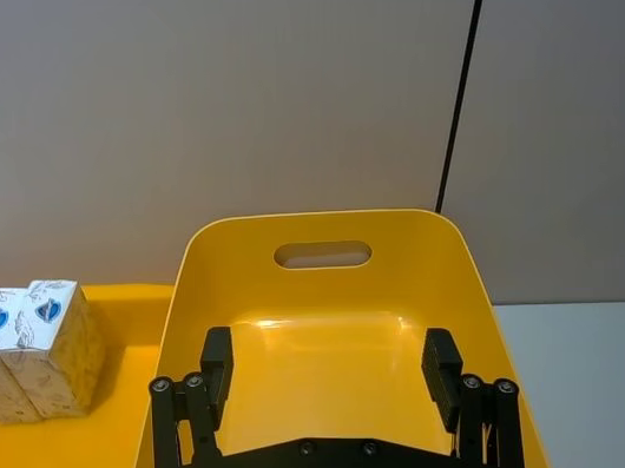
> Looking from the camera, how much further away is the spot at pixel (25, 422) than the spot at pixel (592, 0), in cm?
10 centimetres
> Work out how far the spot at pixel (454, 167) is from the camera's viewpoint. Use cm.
33 centimetres
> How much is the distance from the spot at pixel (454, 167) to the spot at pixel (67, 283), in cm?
29 centimetres
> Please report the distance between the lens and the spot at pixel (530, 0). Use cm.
25 centimetres
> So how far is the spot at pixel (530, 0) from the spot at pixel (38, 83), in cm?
29 centimetres
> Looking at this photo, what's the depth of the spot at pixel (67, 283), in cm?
33 centimetres
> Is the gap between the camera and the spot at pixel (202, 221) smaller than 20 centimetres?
no
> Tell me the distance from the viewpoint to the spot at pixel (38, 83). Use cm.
28 centimetres
